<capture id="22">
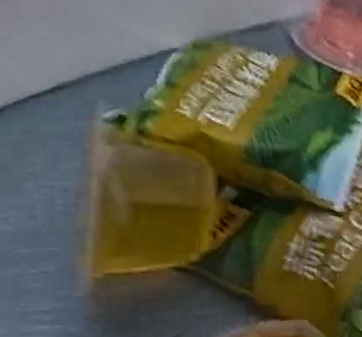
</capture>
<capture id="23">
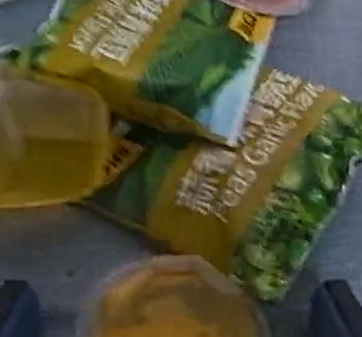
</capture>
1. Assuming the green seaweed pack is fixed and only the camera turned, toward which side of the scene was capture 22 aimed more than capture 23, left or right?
left
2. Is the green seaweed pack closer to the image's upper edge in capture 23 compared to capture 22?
yes
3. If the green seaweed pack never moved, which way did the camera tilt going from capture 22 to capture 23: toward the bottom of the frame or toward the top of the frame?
toward the bottom of the frame
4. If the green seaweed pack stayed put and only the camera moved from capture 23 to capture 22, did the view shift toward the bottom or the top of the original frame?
the top
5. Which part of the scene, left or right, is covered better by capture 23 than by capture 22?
right
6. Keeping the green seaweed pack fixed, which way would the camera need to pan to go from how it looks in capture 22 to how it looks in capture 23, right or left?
right
